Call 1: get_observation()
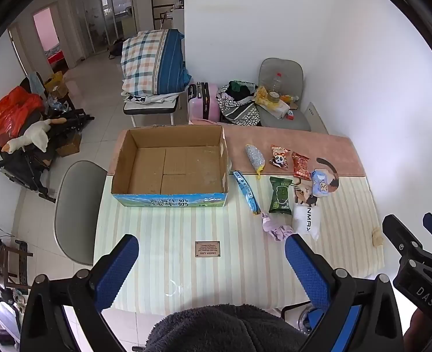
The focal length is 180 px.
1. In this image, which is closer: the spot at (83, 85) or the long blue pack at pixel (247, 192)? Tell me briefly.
Going with the long blue pack at pixel (247, 192).
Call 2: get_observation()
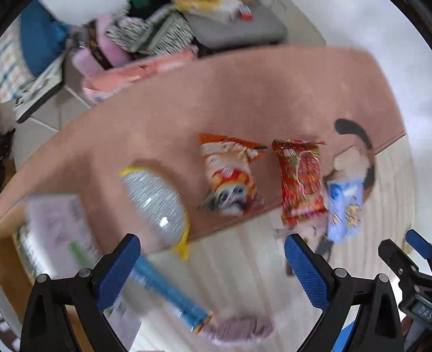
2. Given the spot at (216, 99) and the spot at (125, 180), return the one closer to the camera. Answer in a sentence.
The spot at (125, 180) is closer.
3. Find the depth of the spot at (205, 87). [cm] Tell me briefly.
Looks like 21.9 cm.
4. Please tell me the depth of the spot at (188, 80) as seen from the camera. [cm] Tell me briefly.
Approximately 21.8 cm.
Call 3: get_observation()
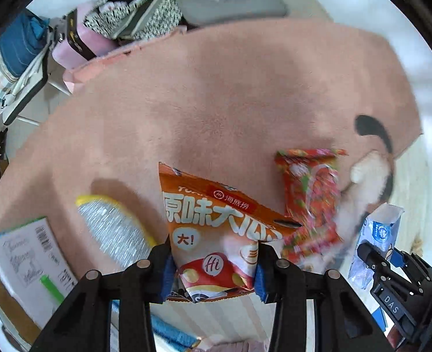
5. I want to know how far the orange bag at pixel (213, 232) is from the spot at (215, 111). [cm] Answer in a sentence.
They're about 11.5 cm apart.
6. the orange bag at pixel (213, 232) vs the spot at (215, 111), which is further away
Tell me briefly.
Probably the spot at (215, 111).
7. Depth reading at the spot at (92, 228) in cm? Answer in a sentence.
I'd estimate 12.5 cm.
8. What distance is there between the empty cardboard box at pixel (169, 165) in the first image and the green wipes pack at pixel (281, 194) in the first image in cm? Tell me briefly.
Close to 39.7 cm.
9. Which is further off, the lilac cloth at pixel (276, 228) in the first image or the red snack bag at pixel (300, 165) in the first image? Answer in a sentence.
The red snack bag is further away.
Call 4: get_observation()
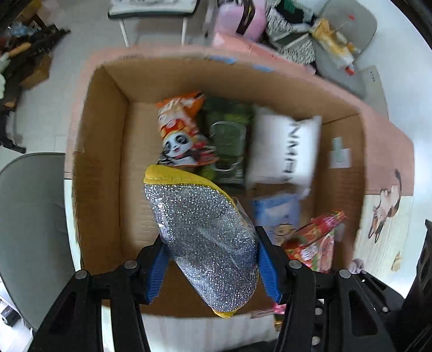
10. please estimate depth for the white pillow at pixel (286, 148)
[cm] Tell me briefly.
Approximately 20.3 cm.
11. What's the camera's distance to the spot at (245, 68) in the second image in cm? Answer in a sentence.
That's 22.3 cm.
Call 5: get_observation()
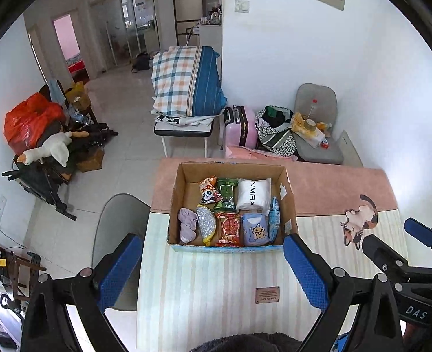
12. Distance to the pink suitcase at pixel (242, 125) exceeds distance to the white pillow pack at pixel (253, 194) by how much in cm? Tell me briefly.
Around 63.1 cm deeper.
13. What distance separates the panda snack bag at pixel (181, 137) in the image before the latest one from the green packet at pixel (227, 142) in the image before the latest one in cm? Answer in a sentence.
It's about 5.4 cm.
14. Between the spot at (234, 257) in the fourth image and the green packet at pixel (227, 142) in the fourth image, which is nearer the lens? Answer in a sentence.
It's the spot at (234, 257) in the fourth image.
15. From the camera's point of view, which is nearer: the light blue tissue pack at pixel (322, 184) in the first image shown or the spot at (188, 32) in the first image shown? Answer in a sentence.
The light blue tissue pack at pixel (322, 184) in the first image shown is in front.
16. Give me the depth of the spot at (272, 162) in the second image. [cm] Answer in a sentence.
I'd estimate 22.5 cm.
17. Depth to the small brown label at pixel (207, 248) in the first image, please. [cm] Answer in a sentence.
It's about 49.7 cm away.
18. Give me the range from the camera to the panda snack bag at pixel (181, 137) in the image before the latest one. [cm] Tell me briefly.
Looks like 19.3 cm.
